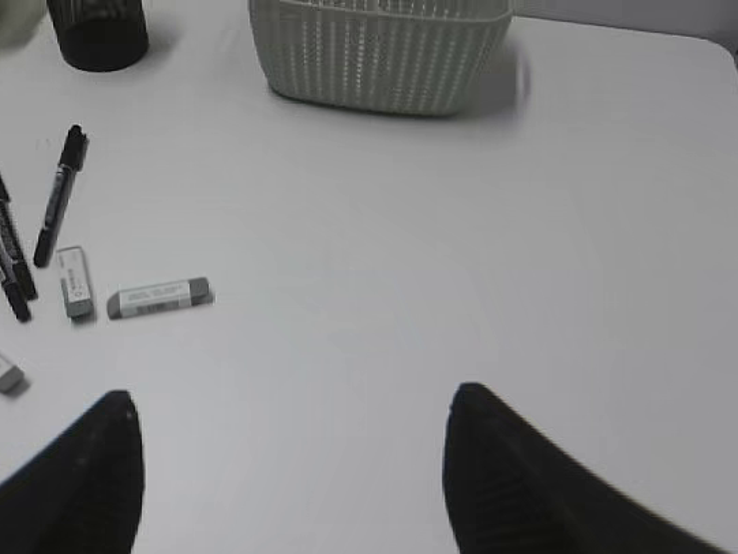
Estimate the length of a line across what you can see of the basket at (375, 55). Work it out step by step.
Real size ≈ 17.3 cm
Edges: (259, 57), (487, 57)
Size in pixels = 487 − 259 = 228 px
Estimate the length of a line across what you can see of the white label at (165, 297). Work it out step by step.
Real size ≈ 4.2 cm
Edges: (120, 305), (190, 293)
Size in pixels = √((190 − 120)² + (305 − 293)²) = 71 px
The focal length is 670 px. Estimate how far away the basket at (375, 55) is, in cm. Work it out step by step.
Depth = focal length × real size / size in pixels = 670 × 17.3 / 228 = 50.8 cm
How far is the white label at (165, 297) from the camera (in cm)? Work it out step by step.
Depth = focal length × real size / size in pixels = 670 × 4.2 / 71 = 39.6 cm
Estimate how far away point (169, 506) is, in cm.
34.1
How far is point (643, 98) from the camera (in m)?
0.560
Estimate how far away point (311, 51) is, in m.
0.504
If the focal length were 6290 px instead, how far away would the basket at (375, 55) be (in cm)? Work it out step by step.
Depth = focal length × real size / size in pixels = 6290 × 17.3 / 228 = 477.3 cm
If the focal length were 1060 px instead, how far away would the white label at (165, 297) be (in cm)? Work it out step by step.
Depth = focal length × real size / size in pixels = 1060 × 4.2 / 71 = 62.7 cm
